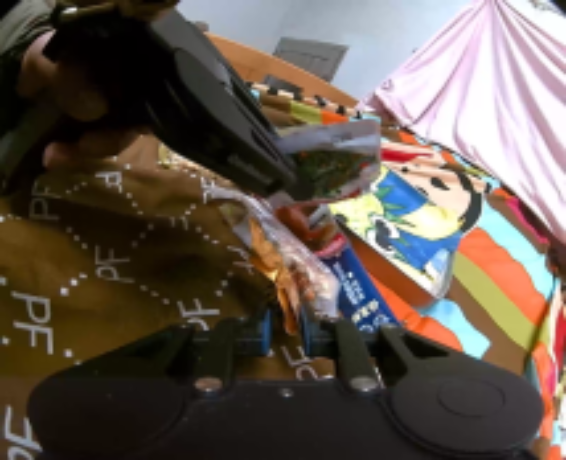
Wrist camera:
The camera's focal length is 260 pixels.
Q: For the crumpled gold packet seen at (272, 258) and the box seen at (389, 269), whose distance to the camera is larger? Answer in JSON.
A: {"answer": "box"}
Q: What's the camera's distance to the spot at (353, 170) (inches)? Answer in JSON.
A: {"answer_in": 7.4}
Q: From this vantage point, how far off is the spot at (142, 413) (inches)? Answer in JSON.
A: {"answer_in": 1.6}
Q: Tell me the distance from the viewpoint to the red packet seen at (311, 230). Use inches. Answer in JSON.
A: {"answer_in": 11.1}
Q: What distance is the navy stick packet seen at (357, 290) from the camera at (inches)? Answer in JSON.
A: {"answer_in": 8.9}
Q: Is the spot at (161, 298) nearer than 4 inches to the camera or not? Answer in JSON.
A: {"answer": false}
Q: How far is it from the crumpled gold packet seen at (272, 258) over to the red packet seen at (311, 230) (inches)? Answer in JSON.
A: {"answer_in": 6.1}
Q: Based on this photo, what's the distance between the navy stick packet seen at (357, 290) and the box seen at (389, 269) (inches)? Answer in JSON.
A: {"answer_in": 3.3}
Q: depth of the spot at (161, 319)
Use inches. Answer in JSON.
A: {"answer_in": 5.6}
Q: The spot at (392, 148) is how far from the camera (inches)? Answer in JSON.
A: {"answer_in": 21.6}
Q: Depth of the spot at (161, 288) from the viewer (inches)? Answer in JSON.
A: {"answer_in": 6.2}
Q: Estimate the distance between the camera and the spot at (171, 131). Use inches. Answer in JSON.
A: {"answer_in": 3.0}
